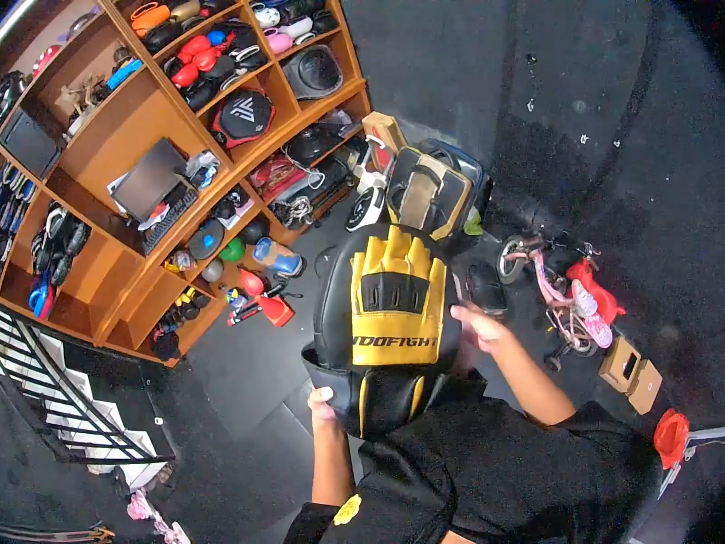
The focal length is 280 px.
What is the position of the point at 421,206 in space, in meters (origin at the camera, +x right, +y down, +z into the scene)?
(0.326, -0.360, 1.481)

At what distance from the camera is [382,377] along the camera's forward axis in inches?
15.73

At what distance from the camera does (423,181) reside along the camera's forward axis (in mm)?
1405

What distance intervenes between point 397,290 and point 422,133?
147.5 centimetres

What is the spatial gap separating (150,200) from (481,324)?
1652 millimetres

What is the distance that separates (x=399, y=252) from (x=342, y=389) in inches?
8.73

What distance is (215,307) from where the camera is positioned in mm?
1842

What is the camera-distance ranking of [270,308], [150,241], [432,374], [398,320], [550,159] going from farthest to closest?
1. [270,308]
2. [150,241]
3. [550,159]
4. [432,374]
5. [398,320]

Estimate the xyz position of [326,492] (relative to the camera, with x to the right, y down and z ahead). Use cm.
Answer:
(-6.1, 41.9, 40.8)

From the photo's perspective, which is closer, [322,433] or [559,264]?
[322,433]

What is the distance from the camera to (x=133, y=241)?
1.177 meters

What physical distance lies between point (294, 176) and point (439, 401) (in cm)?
166.9

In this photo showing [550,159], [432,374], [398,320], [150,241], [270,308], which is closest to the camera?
[398,320]

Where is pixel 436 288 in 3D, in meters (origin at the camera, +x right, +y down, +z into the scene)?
(0.112, 0.025, 0.412)

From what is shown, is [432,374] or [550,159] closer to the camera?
[432,374]

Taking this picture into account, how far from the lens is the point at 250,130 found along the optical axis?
4.242 ft

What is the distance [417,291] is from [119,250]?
5.478 feet

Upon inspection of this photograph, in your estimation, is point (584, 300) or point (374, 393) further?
point (584, 300)

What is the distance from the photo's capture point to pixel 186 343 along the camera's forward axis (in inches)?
69.07

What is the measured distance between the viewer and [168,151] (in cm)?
115.9

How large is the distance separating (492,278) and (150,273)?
1993mm

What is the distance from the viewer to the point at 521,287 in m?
1.377

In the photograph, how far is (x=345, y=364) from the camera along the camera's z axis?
392 millimetres
